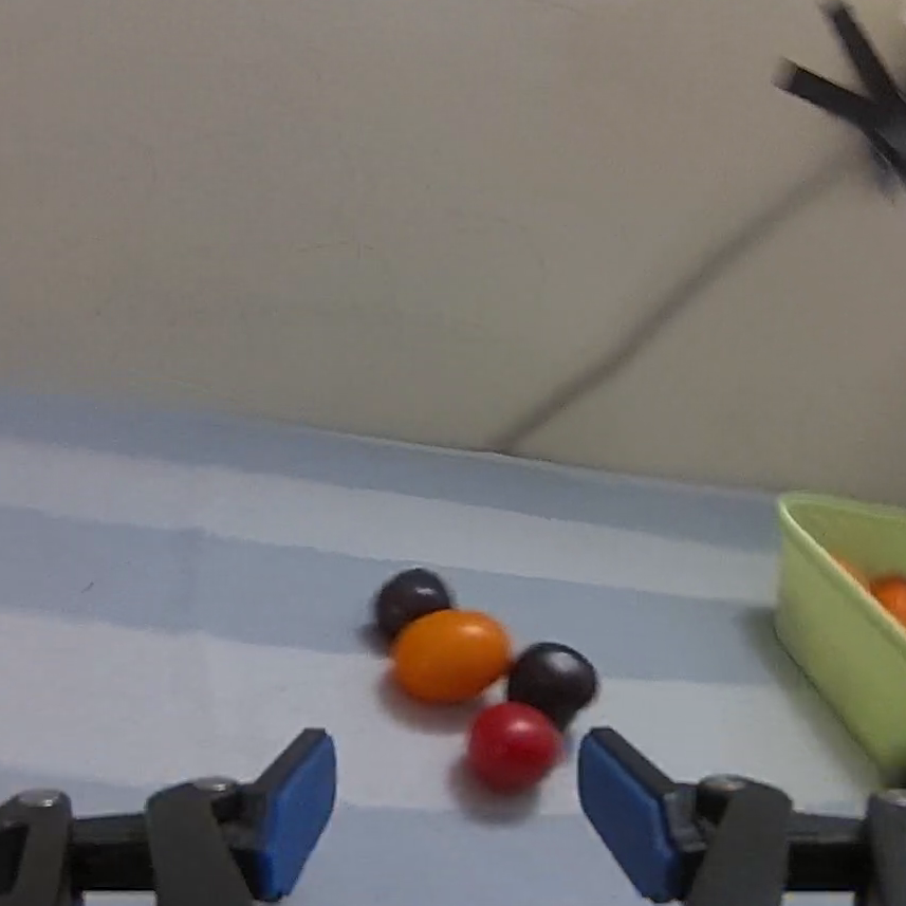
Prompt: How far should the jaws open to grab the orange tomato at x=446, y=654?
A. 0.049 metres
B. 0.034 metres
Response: B. 0.034 metres

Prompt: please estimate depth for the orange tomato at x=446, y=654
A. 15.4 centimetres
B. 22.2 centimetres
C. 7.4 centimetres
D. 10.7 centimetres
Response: B. 22.2 centimetres

